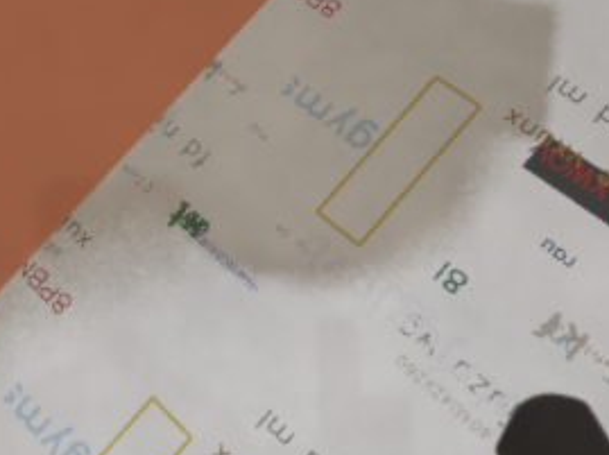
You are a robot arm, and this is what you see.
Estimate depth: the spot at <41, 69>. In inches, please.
9.6 inches or so.
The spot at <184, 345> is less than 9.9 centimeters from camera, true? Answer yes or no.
no
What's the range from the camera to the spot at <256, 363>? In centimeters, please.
Roughly 22.2 centimeters from the viewpoint.
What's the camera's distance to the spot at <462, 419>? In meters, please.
Around 0.219 meters.
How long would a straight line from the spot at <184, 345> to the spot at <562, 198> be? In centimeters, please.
Around 12.6 centimeters, point to point.
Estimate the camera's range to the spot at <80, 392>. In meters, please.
Around 0.219 meters.
